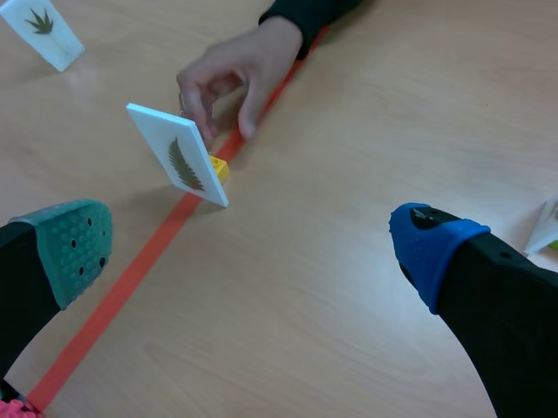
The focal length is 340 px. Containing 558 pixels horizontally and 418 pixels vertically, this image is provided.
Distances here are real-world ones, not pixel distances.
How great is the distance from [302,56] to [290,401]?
350 mm

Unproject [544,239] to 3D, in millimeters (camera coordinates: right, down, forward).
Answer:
(206, 26, 267)

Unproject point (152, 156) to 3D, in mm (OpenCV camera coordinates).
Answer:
(-148, -57, 380)

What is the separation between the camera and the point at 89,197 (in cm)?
36.9

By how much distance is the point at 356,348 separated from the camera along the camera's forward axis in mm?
269

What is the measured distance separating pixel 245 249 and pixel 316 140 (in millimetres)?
142

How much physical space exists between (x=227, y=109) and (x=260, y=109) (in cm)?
8.6

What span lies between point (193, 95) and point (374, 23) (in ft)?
0.928

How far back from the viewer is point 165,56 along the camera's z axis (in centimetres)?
46.0

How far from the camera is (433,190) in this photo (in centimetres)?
32.9

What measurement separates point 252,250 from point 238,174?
87 millimetres

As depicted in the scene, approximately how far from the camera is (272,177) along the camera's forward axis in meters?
0.354

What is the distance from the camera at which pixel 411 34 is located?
0.436m

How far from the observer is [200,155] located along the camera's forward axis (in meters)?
0.276

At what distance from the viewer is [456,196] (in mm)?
323

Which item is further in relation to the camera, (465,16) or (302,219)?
(465,16)

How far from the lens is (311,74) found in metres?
0.418

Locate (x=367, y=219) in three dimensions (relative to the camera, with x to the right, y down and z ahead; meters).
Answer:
(0.078, 0.012, 0.321)

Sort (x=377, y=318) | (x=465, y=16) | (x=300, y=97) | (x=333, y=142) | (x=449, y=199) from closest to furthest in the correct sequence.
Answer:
(x=377, y=318) < (x=449, y=199) < (x=333, y=142) < (x=300, y=97) < (x=465, y=16)

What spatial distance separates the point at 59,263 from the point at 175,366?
22.1 centimetres

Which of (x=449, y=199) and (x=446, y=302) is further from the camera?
(x=449, y=199)

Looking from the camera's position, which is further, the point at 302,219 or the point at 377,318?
the point at 302,219

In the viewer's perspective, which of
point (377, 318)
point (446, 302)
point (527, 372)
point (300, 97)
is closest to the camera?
point (527, 372)
